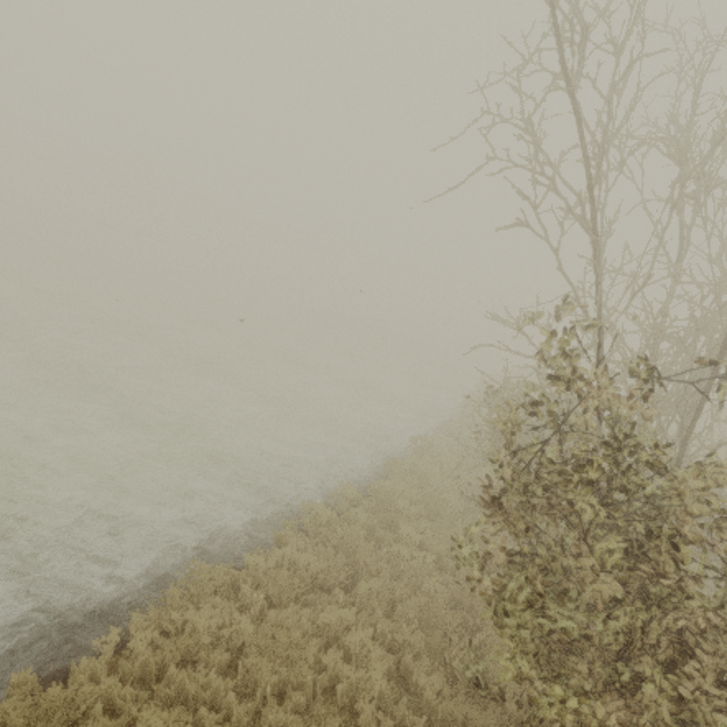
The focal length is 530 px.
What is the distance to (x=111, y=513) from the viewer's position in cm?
1009

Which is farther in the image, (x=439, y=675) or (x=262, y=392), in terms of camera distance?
(x=262, y=392)

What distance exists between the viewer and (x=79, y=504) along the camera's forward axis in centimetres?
1025

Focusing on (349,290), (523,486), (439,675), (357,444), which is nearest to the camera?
(523,486)

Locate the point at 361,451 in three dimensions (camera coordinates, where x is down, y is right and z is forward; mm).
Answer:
(2646, -105, 15943)

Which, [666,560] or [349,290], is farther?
[349,290]

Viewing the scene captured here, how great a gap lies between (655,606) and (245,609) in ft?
18.5

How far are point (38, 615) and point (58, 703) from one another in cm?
219

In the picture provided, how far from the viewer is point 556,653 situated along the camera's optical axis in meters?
6.23

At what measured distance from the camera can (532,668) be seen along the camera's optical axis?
5.65 m

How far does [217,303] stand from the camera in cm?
3472

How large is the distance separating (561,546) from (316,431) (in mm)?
11224

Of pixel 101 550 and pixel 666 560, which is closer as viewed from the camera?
pixel 666 560

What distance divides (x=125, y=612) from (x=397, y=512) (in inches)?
237

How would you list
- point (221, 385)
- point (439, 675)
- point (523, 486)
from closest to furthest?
point (523, 486) → point (439, 675) → point (221, 385)

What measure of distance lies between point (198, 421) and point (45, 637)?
30.3 ft

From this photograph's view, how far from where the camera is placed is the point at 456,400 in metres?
24.4

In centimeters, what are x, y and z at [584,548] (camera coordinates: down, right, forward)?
(202, 240, 595)

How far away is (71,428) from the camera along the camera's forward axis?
13462 mm
